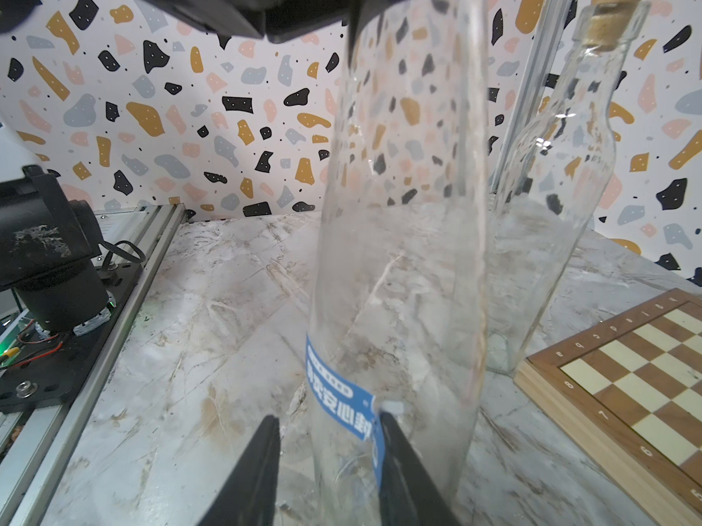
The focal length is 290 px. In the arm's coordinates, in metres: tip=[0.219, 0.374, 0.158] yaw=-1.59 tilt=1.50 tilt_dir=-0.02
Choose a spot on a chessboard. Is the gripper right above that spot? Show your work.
Chessboard: pixel (646, 386)
Going straight down, the gripper lands: below the picture
Error right in the picture ≈ 0.251 m
Error up in the picture ≈ 0.099 m
Picture right, in the arm's axes = (cos(yaw), sin(yaw)) = (cos(-1.59), sin(-1.59)) = (-0.019, -1.000)
Picture up, in the arm's axes = (-sin(yaw), cos(yaw)) = (1.000, -0.019)
Move = error right * picture right + error up * picture up = 0.251 * (-0.019, -1.000) + 0.099 * (1.000, -0.019) = (0.094, -0.253) m
Goal = tip + move = (0.219, 0.374) + (0.094, -0.253) = (0.313, 0.121) m
Distance to move = sqrt(0.094^2 + (-0.253)^2) = 0.270 m
Lined up (within 0.02 m)? 0.270 >= 0.02, so no
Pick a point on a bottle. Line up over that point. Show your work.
Bottle: pixel (560, 163)
Going straight down, the gripper lands: below the picture
Error right in the picture ≈ 0.145 m
Error up in the picture ≈ 0.136 m
Picture right, in the arm's axes = (cos(yaw), sin(yaw)) = (cos(-1.59), sin(-1.59)) = (-0.019, -1.000)
Picture up, in the arm's axes = (-sin(yaw), cos(yaw)) = (1.000, -0.019)
Move = error right * picture right + error up * picture up = 0.145 * (-0.019, -1.000) + 0.136 * (1.000, -0.019) = (0.133, -0.148) m
Goal = tip + move = (0.219, 0.374) + (0.133, -0.148) = (0.352, 0.226) m
Distance to move = sqrt(0.133^2 + (-0.148)^2) = 0.199 m
Lined up already (within 0.02 m)? 0.199 >= 0.02, so no
